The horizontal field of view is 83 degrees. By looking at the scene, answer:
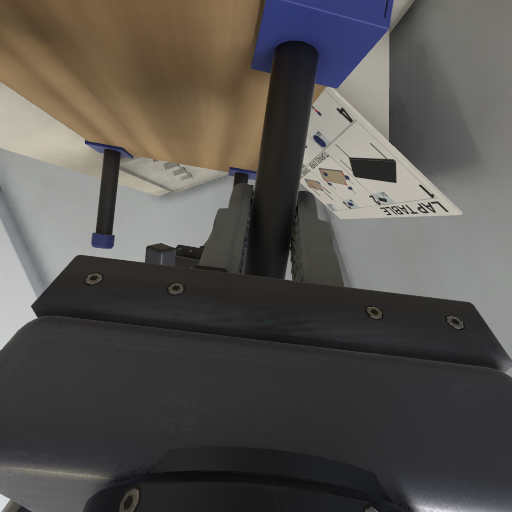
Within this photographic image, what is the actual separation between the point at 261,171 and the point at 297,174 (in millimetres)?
17

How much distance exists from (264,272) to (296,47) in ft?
0.334

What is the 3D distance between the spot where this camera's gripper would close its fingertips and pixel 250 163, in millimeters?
240

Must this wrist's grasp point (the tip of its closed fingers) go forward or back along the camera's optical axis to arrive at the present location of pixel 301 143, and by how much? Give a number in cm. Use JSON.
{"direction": "back", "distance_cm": 2.6}

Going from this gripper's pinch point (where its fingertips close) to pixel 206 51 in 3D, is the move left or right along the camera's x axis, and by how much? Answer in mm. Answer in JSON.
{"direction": "left", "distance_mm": 35}

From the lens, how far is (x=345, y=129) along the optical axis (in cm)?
35.5

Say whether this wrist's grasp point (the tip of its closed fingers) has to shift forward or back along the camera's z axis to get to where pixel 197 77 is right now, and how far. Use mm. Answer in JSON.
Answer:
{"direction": "forward", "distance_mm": 19}

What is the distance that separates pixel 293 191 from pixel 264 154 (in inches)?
0.87

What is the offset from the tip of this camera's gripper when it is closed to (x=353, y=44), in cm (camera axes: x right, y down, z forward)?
(3.3, -6.3, -3.6)

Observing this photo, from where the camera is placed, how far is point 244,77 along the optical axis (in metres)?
0.172

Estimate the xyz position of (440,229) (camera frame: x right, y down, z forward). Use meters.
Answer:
(0.302, -0.043, 0.472)

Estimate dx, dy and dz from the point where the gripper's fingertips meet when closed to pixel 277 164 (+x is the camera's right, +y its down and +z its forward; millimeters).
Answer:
(1, -13, -29)

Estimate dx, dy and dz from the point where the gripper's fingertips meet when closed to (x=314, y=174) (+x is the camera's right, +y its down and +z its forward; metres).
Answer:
(0.111, -0.138, 0.431)

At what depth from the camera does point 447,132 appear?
38.8 centimetres

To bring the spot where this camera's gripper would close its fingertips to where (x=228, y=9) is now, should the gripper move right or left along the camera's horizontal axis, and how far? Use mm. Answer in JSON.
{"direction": "left", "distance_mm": 21}

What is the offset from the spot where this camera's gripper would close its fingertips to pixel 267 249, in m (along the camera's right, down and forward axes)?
(-0.004, 0.026, -0.026)

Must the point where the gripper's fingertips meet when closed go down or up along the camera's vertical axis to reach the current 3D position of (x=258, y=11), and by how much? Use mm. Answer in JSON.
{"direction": "up", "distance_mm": 72}

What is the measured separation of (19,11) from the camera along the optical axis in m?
0.142

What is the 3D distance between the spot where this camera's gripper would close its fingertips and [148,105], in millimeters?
155

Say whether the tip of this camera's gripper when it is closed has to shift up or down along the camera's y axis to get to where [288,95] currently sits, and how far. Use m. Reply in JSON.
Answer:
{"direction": "up", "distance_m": 0.043}
